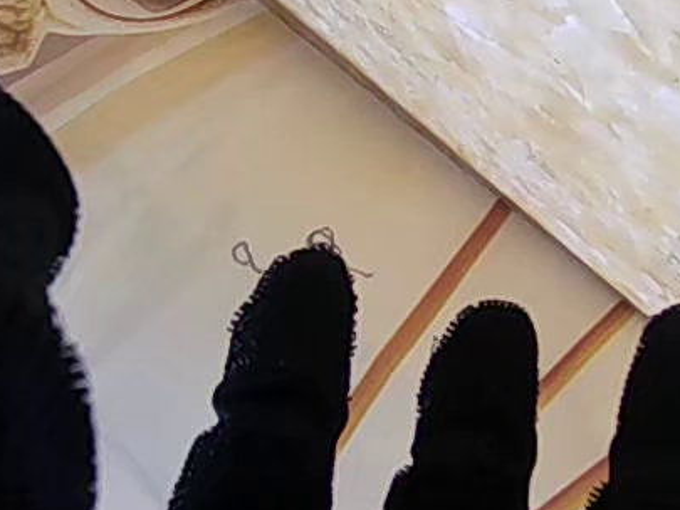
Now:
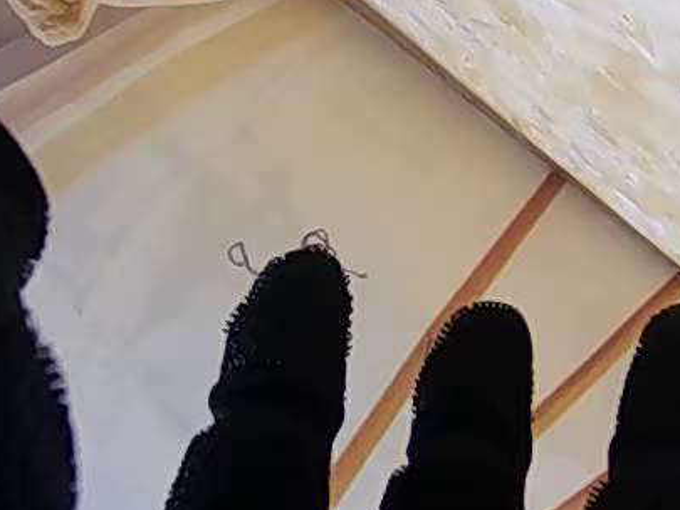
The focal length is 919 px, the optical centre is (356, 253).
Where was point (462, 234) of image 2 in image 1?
[414, 260]
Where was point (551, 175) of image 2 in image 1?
[497, 204]
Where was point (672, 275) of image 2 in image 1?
[615, 304]
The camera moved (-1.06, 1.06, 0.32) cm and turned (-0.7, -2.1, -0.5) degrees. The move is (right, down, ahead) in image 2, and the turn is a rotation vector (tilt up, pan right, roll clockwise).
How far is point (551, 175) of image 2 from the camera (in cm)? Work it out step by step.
Same point in image 1: (497, 204)
Lens distortion: small
Corrected for the turn = (497, 204) rotated by (0.7, 2.1, 0.5) degrees = (532, 194)
Disparity in x = 532 - 551 = -19 px
Pixels from centre = 532 - 356 = 176 px
Depth = (focal length * move right - pixels from centre * move ahead) / disparity = (919 * (-1.06) - 176 * 0.32) / (-19) = (-974.14 - 56.32) / (-19) = -1030.46 / (-19) = 54.2 cm
